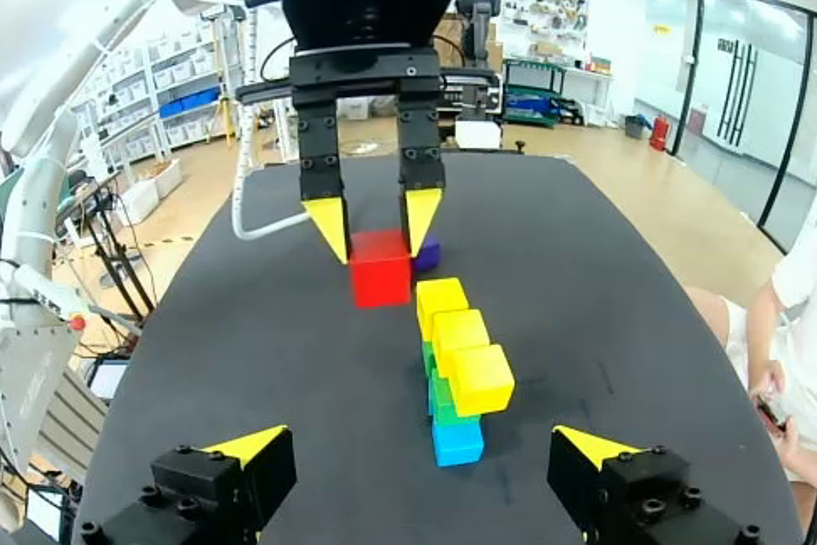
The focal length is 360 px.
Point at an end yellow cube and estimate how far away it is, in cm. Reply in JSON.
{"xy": [436, 295], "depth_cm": 24.1}
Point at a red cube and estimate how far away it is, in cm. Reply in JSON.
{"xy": [380, 264], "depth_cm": 18.0}
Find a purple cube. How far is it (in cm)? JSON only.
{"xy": [429, 259], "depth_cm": 39.3}
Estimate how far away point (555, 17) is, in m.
3.095
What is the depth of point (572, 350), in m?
0.316
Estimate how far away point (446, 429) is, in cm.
22.6
